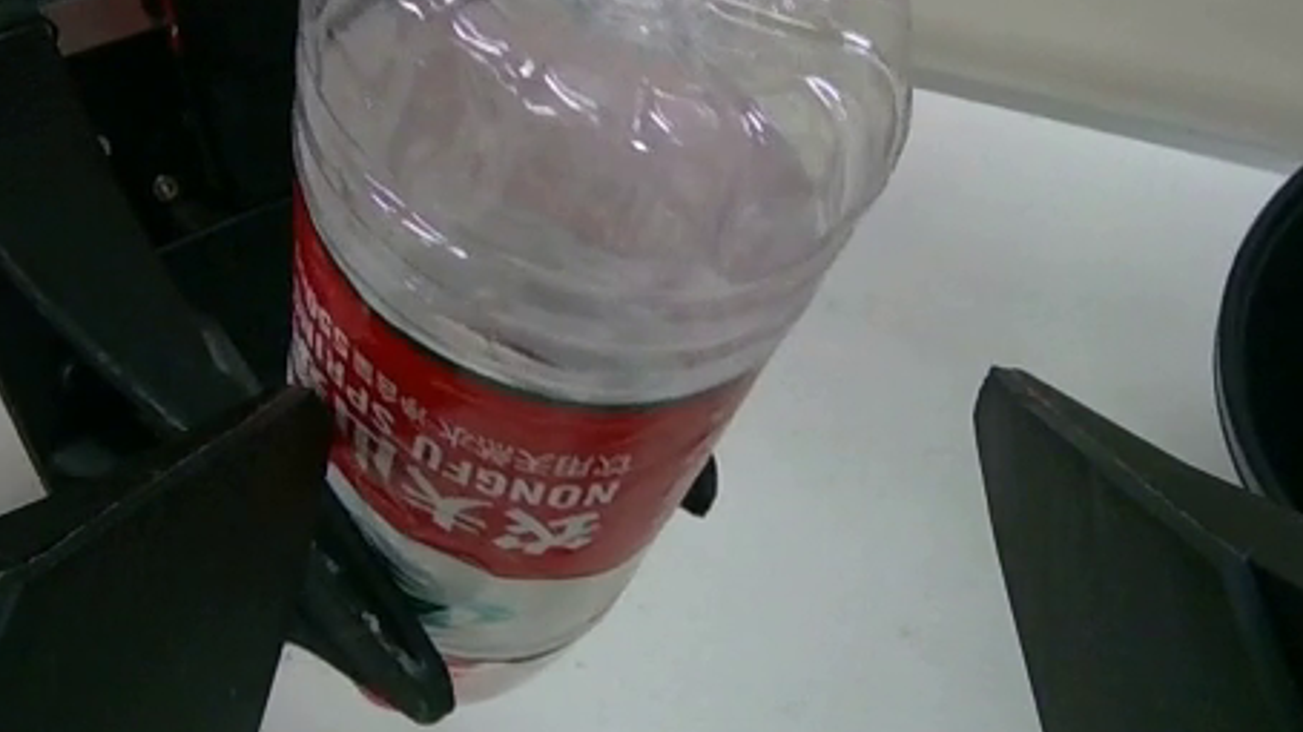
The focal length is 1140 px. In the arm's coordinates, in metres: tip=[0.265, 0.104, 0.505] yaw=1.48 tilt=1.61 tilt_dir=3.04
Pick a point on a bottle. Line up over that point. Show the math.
Bottle: at (604, 101)
Going straight down, the gripper lands at: (648, 401)
Offset right in the image ≈ 0.015 m (as if seen from straight overhead; perspective puts the point's pixel left of the landing spot)
Offset up in the image ≈ -0.008 m (as if seen from straight overhead; perspective puts the point's pixel above the landing spot)
Image right, in the arm's axes = (cos(yaw), sin(yaw)) = (cos(1.48), sin(1.48)) = (0.091, 0.996)
Image up, in the arm's axes = (-sin(yaw), cos(yaw)) = (-0.996, 0.091)
Move = offset right · image right + offset up · image up = 0.015 · (0.091, 0.996) + (-0.008) · (-0.996, 0.091) = (0.009, 0.014) m
Goal = tip + move = (0.265, 0.104) + (0.009, 0.014) = (0.274, 0.118) m
Length of the move = √(0.009² + 0.014²) = 0.017 m
Lined up already (within 0.02 m)? 0.017 < 0.02, so yes
